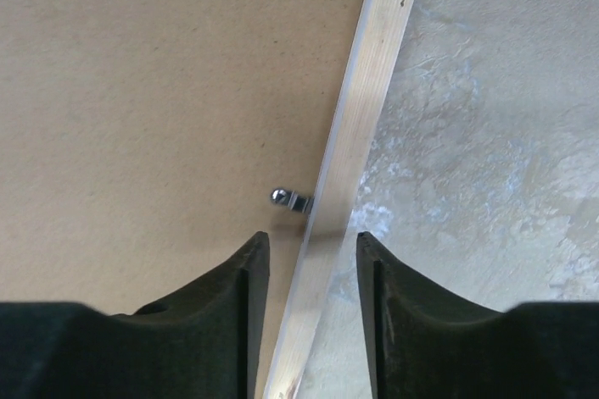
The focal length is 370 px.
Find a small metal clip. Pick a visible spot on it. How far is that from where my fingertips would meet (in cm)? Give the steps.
Where the fingertips would meet: at (313, 239), depth ≈ 15.0 cm
Small metal clip: at (284, 197), depth ≈ 16.1 cm
Ahead = object depth − fingertip depth = 16.1 − 15.0 = 1.1 cm
Right of the fingertips ≈ -1.3 cm
Down from the fingertips ≈ -1.7 cm
Distance = √(ahead² + right² + down²) = √(1.1² + (-1.3)² + (-1.7)²) = 2.4 cm
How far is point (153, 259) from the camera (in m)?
0.16
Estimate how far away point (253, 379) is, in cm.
11.5
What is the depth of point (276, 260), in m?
0.17
